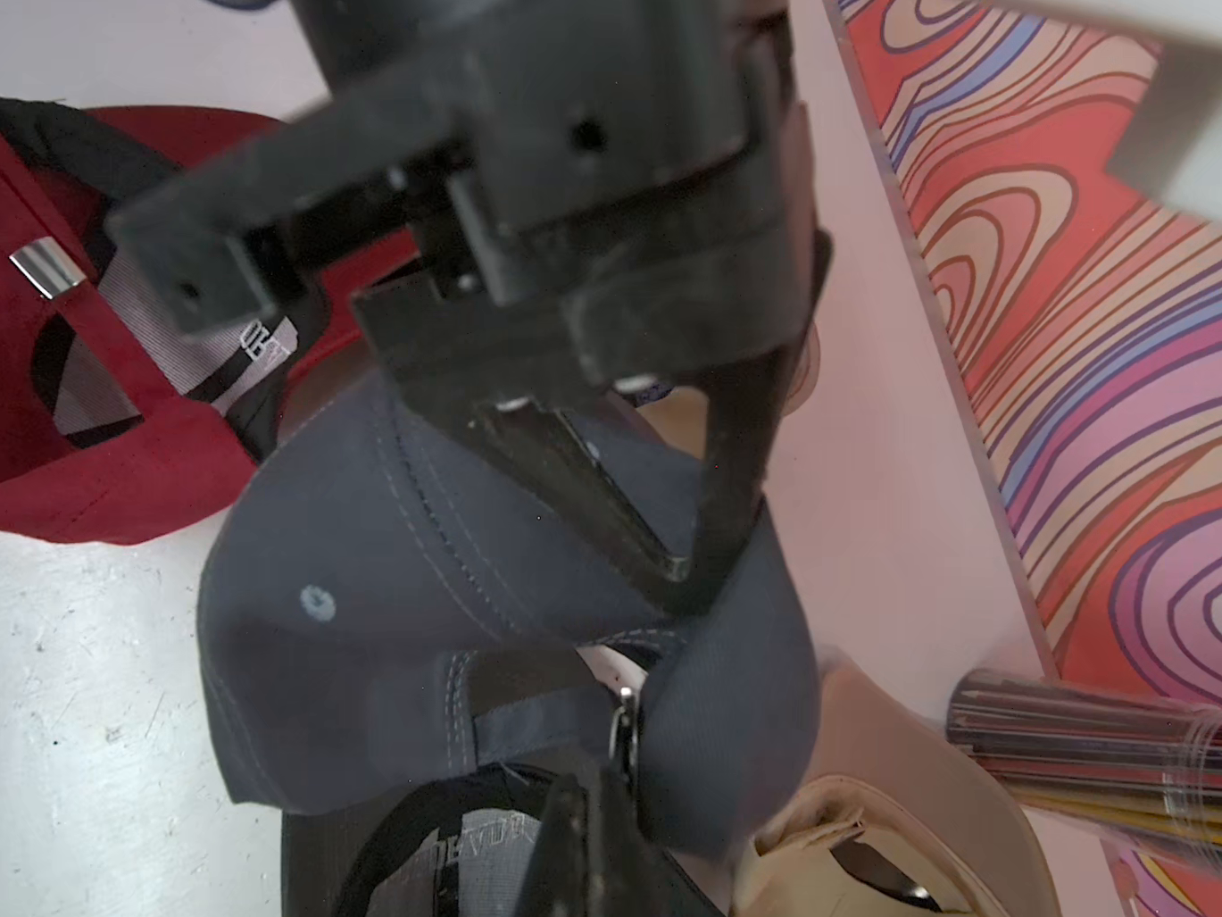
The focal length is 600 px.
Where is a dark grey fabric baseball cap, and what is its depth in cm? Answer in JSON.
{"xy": [393, 573], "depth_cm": 13.1}
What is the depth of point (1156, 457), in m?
0.422
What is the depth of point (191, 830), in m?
0.297
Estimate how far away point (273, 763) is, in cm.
16.3
